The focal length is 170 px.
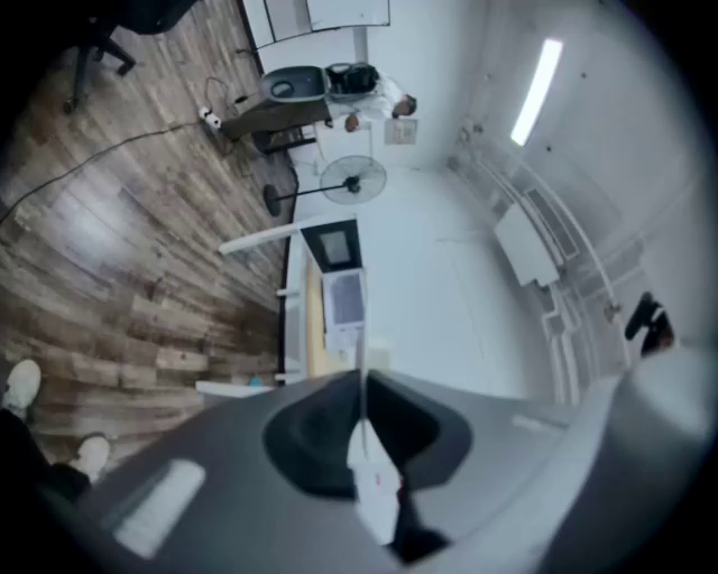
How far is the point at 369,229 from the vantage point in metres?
2.036

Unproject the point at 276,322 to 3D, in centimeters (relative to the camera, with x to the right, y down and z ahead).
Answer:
(-82.1, 36.3, 154.7)

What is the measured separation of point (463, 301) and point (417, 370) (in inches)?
35.83

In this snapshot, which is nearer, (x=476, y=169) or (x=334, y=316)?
(x=334, y=316)

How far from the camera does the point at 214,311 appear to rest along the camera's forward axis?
85.2cm

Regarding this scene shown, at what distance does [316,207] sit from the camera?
2.197 meters

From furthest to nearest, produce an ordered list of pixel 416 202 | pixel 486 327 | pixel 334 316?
pixel 416 202 > pixel 486 327 > pixel 334 316

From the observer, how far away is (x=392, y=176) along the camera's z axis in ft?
7.840

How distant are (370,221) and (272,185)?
4.073 ft

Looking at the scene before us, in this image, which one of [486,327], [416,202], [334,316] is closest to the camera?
[334,316]

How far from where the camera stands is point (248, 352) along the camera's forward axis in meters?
1.095

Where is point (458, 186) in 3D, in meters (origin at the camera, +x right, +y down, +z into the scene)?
(1.597, -1.613, 2.294)

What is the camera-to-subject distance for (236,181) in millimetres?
1057

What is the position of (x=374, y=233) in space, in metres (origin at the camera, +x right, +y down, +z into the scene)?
(0.173, -0.636, 2.012)

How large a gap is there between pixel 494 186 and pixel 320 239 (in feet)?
8.400

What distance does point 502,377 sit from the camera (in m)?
1.405

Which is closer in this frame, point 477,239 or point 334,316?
point 334,316

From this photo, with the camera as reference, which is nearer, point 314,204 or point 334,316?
point 334,316

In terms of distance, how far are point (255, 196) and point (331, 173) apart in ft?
2.629

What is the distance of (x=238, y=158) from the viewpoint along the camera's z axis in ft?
3.413

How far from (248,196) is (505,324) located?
2.982 metres

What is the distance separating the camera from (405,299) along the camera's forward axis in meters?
1.717

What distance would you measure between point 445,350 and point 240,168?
254.3cm
